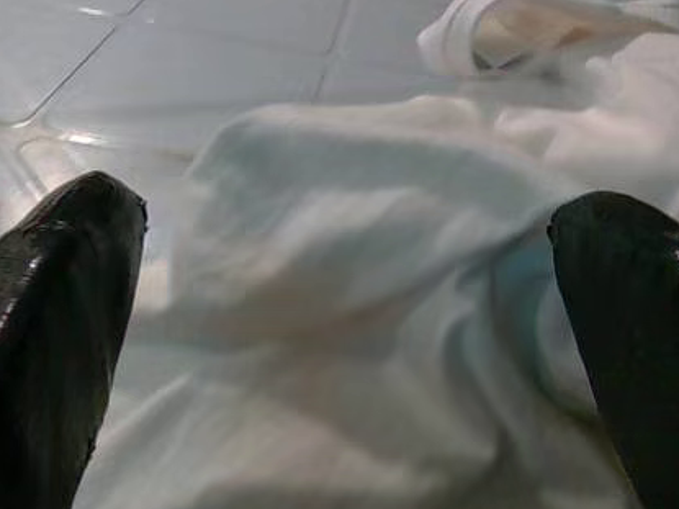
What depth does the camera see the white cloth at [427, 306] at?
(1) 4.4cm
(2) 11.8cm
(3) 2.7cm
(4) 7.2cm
(2)
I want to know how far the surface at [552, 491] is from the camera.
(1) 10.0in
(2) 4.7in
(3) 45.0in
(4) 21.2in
(2)
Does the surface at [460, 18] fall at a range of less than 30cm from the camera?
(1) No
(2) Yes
(2)
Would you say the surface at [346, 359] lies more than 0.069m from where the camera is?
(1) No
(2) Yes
(2)
